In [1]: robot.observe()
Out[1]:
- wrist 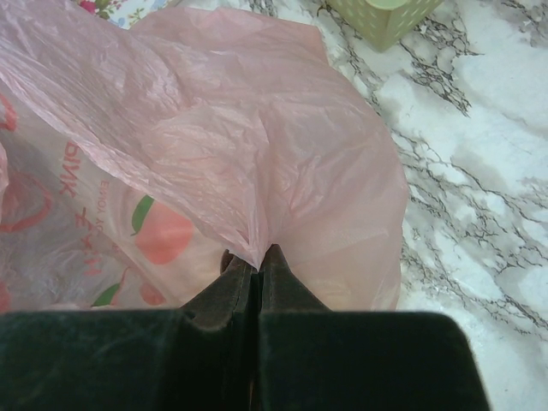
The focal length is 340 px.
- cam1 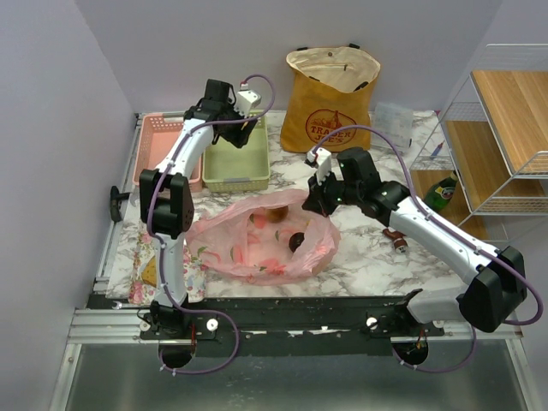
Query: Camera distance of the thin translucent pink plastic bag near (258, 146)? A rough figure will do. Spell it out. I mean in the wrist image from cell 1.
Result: eighteen centimetres
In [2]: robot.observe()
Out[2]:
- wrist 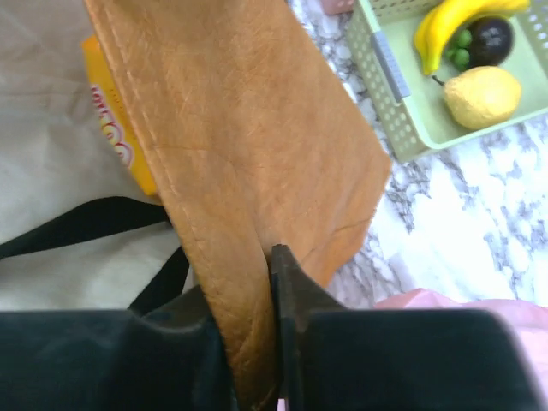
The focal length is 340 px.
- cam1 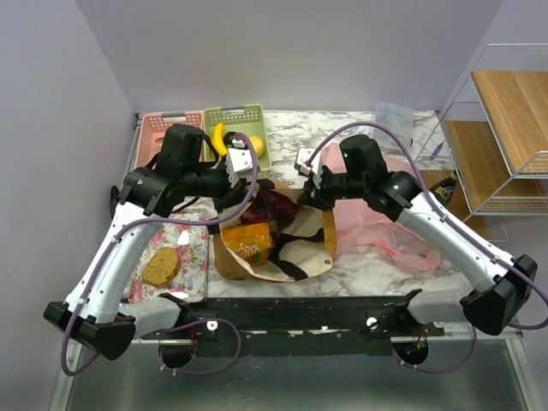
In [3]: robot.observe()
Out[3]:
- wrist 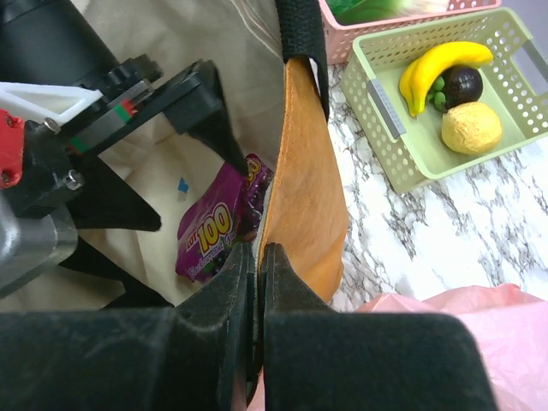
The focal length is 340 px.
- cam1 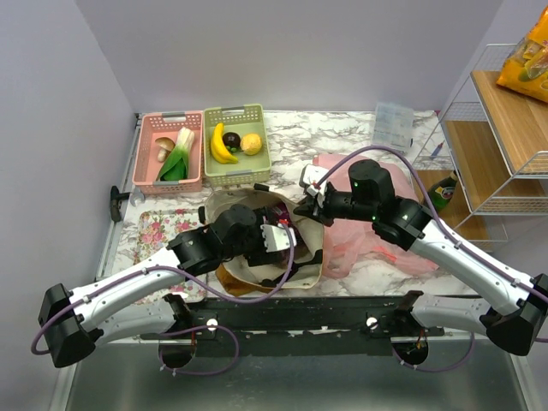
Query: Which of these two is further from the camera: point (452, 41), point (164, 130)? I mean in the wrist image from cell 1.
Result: point (452, 41)
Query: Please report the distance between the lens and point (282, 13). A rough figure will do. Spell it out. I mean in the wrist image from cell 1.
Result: thirty-four centimetres
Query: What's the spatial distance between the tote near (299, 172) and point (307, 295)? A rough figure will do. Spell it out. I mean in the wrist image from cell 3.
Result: eight centimetres
